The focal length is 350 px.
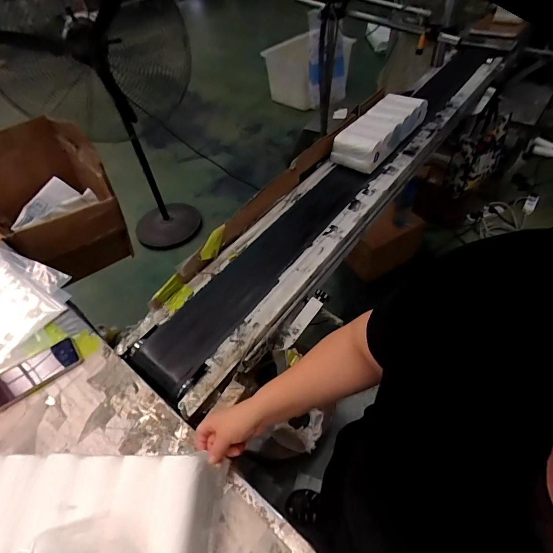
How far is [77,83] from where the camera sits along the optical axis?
141.8 cm

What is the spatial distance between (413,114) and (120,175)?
153.5 centimetres

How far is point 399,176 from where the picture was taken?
107.7cm

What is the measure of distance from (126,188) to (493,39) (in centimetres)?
210.1

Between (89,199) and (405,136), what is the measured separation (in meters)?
1.115

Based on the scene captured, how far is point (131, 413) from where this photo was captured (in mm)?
654

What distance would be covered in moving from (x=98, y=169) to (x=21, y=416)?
759 mm

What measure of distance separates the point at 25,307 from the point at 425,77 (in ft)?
5.852

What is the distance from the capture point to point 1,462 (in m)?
0.520

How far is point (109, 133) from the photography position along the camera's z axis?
1.659m

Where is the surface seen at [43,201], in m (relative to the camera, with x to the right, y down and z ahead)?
(-0.761, -0.245, 1.128)

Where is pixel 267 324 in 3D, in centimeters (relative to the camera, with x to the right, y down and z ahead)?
(-2.0, 10.4, 75.2)

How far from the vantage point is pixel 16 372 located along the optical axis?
70.6 centimetres

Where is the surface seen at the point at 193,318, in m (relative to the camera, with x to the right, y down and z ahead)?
(-0.188, 0.094, 0.786)

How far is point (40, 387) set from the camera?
687mm

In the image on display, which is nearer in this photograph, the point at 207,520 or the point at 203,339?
the point at 207,520

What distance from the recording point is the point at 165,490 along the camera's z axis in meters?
0.485

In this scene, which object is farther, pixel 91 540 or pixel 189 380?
pixel 189 380

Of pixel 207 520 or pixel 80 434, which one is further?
pixel 80 434

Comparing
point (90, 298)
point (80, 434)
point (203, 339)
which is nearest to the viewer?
point (80, 434)

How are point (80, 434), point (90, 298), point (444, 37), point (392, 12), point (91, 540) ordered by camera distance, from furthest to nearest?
1. point (90, 298)
2. point (392, 12)
3. point (444, 37)
4. point (80, 434)
5. point (91, 540)

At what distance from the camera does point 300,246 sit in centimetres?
91.6

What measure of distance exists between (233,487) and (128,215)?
201.0 centimetres
